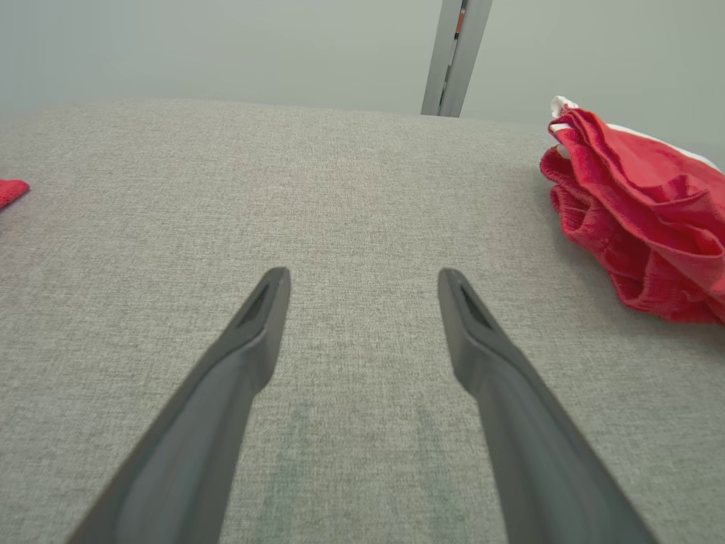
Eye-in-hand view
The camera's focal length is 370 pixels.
| distance from camera to the metal post seen at 455,52 | 607 mm. |
| farther of the point at 102,443 and the point at 390,299 | The point at 390,299. |
| larger camera distance the point at 127,177 or the point at 723,388 | The point at 127,177. |
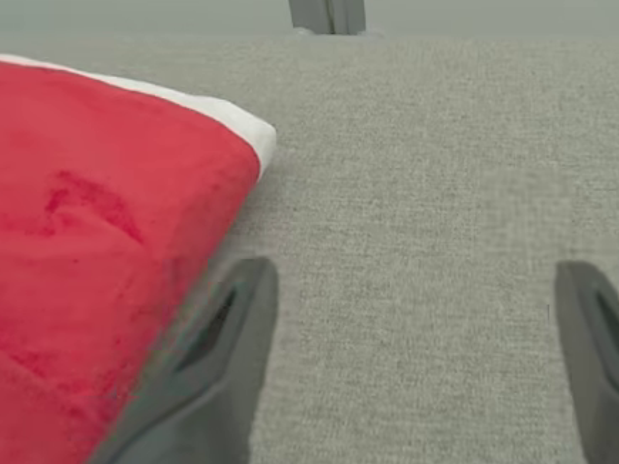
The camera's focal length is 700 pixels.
| distance from camera to the point at 342,357 | 203 mm. |
| farther of the point at 98,16 and the point at 141,449 | The point at 98,16. |
| larger camera distance the point at 352,17 or the point at 172,293 | The point at 352,17. |
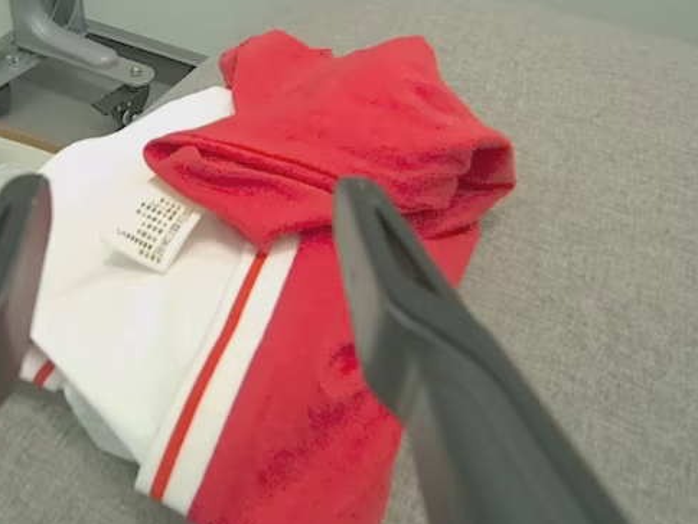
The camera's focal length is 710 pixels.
| distance from camera to the garment seen at 315,142 | 228 mm. |
| farther of the point at 521,225 and the point at 378,158 | The point at 521,225. |
| larger camera distance the point at 196,257 or the point at 392,251 | The point at 196,257. |
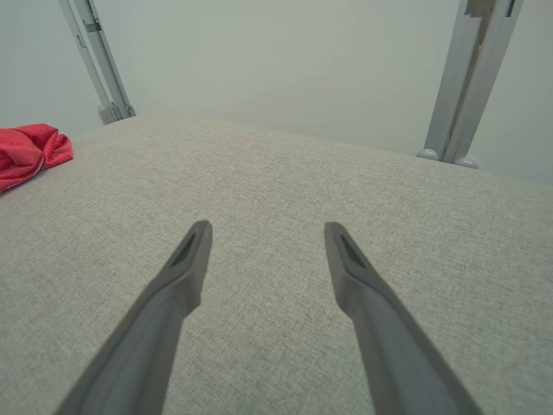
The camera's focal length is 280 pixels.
| distance from camera to the point at 105,56 | 904 mm. |
| farther of the point at 117,340 and the point at 400,242 | The point at 400,242. |
| larger camera distance the point at 525,67 or the point at 190,100 | The point at 190,100. |
